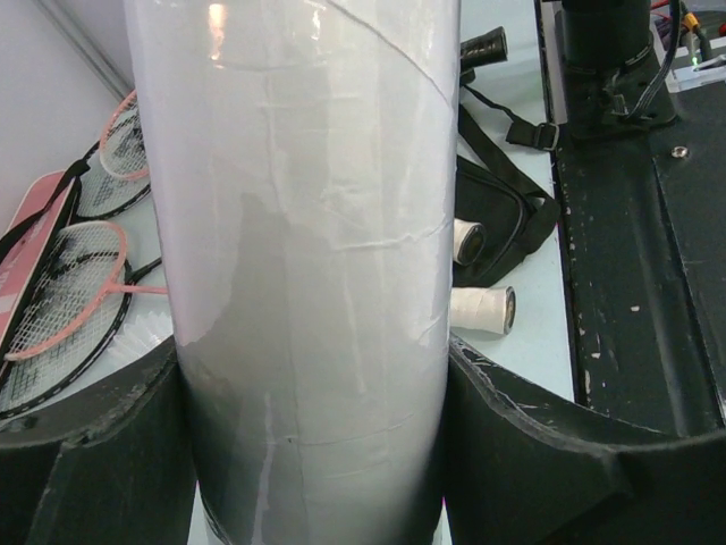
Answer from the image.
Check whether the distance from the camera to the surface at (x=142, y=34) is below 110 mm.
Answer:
yes
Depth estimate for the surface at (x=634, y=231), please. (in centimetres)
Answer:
33 cm
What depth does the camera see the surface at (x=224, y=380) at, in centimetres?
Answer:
9 cm
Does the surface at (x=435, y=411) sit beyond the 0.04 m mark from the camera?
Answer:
yes
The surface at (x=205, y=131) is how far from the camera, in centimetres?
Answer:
7 cm
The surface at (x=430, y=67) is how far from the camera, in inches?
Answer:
3 in
